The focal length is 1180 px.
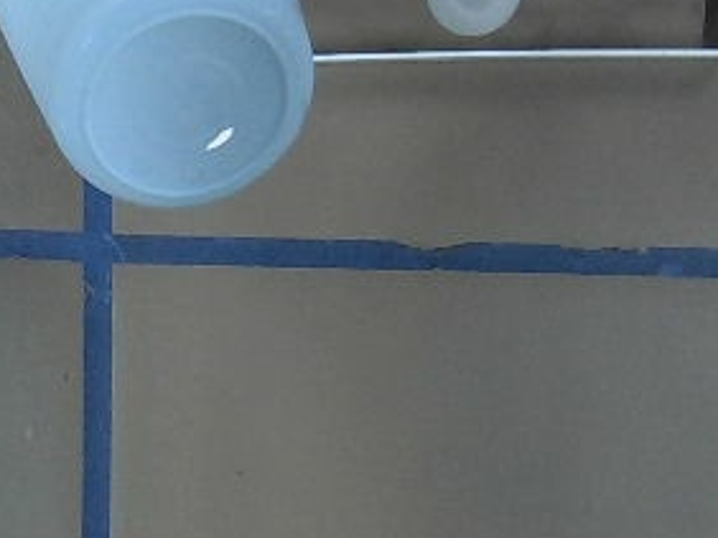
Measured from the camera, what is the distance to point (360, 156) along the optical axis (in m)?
0.406

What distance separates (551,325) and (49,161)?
0.181m

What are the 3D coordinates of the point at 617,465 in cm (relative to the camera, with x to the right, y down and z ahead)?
(9.1, 6.9, 42.5)

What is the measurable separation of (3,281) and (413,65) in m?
0.157

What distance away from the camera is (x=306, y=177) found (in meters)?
0.405

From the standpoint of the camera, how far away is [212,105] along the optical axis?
9.83 inches

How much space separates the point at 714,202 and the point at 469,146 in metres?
0.085

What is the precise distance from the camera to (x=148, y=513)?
16.27 inches

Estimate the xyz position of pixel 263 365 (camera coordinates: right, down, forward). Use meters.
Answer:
(-0.033, 0.034, 0.411)

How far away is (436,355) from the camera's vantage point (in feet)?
1.363

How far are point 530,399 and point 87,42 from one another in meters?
0.235

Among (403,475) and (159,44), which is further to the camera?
(403,475)

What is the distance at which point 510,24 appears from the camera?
1.325 feet

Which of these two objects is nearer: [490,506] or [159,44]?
[159,44]

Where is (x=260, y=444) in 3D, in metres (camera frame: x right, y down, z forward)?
(-0.034, 0.062, 0.414)

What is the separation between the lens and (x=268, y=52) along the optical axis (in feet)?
0.807

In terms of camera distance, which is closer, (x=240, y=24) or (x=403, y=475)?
(x=240, y=24)

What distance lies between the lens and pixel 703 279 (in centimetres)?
42.0

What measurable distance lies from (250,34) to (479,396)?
209 millimetres

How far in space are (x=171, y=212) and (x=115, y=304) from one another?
37mm

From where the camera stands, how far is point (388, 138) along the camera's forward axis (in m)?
0.406
